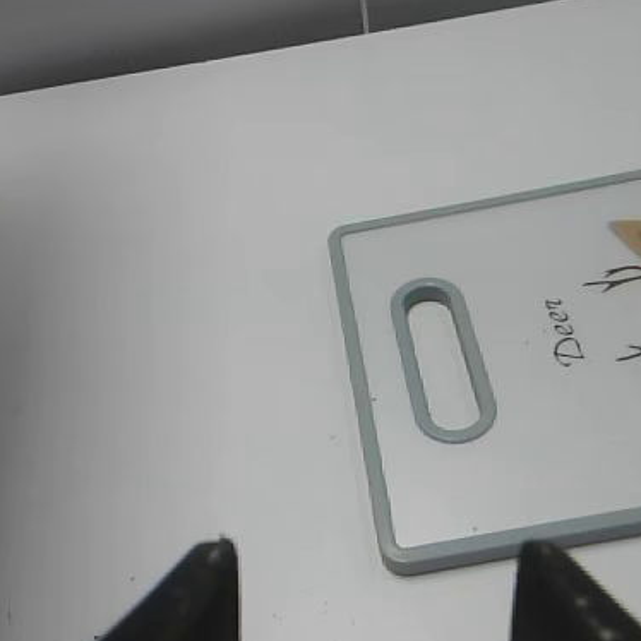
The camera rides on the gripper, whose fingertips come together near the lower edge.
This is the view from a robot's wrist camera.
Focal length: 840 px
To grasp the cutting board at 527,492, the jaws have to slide right.
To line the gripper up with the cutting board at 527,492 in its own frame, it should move 0.070 metres right and 0.104 metres down.
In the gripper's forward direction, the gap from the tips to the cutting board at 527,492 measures 0.230 metres.
